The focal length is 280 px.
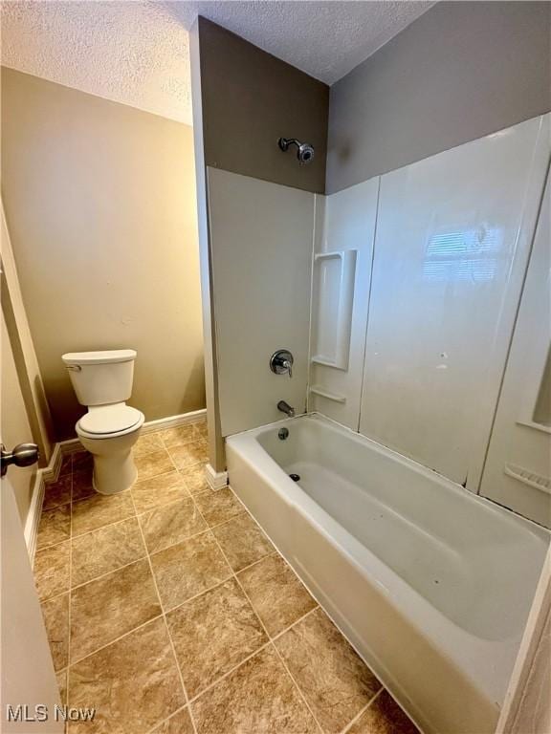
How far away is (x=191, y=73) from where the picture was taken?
1.30m

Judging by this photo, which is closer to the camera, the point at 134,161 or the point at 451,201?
the point at 451,201

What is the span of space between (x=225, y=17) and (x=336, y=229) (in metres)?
0.99

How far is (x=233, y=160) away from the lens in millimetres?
1373

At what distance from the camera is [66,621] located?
3.43 ft

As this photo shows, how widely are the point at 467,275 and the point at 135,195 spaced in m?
2.07

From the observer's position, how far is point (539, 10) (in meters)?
0.92

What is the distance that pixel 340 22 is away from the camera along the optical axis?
1.21 metres

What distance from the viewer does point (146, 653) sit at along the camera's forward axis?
3.15ft

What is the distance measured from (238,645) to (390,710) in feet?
1.63

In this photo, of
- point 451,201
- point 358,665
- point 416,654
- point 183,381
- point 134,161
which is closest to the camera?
point 416,654

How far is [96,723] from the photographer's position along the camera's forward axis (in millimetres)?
806

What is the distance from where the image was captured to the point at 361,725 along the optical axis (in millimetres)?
812

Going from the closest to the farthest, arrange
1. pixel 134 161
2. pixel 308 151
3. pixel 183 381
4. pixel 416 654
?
pixel 416 654
pixel 308 151
pixel 134 161
pixel 183 381

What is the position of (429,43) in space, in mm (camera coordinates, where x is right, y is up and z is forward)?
(636, 1341, 1170)

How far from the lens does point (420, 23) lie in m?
1.18

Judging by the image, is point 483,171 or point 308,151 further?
point 308,151

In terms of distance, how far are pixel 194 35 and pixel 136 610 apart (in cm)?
239

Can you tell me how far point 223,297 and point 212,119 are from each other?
791 mm

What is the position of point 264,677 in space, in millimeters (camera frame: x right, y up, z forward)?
(-35, -995, 905)

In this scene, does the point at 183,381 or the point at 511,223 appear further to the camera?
the point at 183,381

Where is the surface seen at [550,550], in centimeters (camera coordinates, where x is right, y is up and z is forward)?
(37, -25, 38)

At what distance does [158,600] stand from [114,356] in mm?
1368
